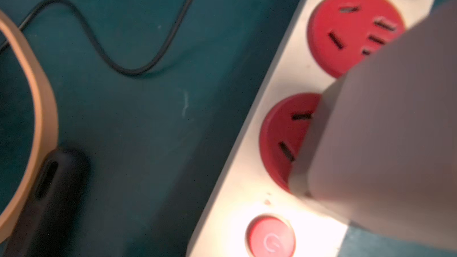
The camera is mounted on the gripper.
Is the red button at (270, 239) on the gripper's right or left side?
right
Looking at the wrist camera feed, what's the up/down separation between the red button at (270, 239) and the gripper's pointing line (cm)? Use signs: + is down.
-3.1
